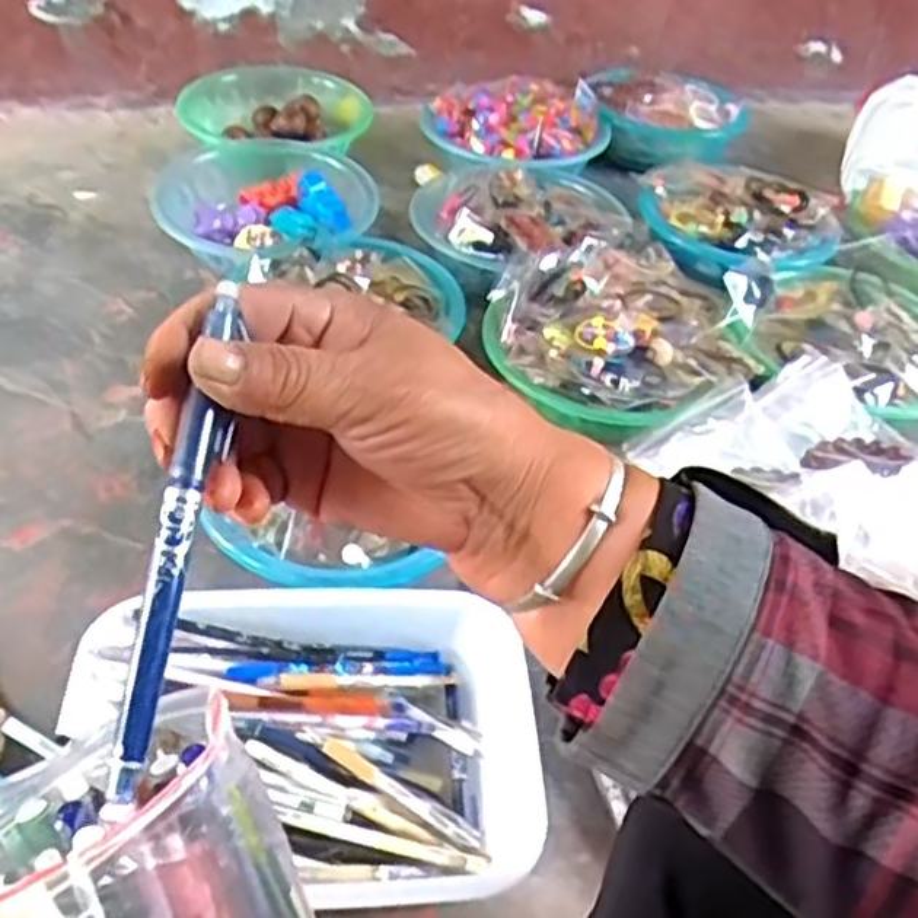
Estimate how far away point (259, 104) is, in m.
1.25
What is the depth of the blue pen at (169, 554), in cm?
27.6
